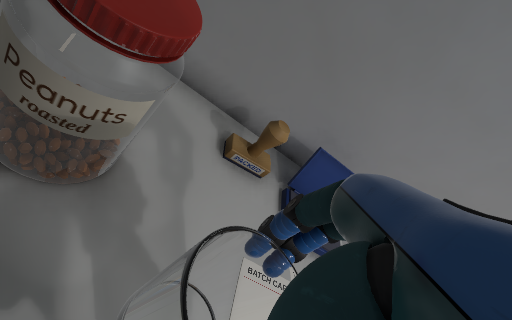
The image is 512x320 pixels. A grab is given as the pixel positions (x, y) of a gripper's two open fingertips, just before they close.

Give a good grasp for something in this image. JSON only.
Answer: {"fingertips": [[245, 134], [282, 146]]}

